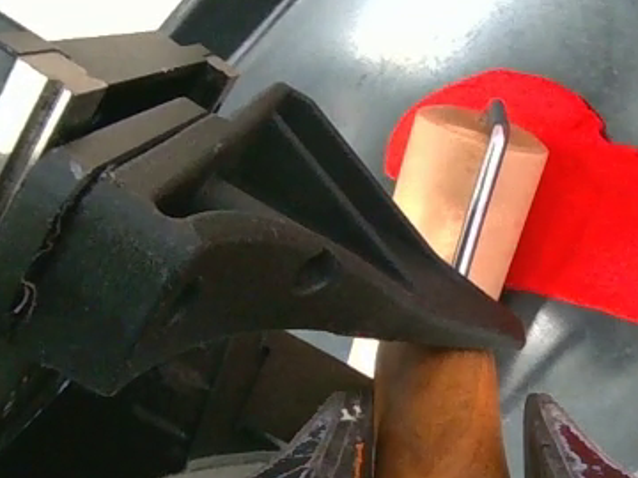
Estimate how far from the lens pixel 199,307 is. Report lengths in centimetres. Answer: Estimated at 10.1 cm.
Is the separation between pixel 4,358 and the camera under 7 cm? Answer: No
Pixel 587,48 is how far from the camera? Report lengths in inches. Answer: It's roughly 9.1 in from the lens.
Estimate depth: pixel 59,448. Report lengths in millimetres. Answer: I'd say 132 mm.
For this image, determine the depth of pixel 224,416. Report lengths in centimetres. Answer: 15.6 cm or so.
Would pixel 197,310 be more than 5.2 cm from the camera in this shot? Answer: Yes
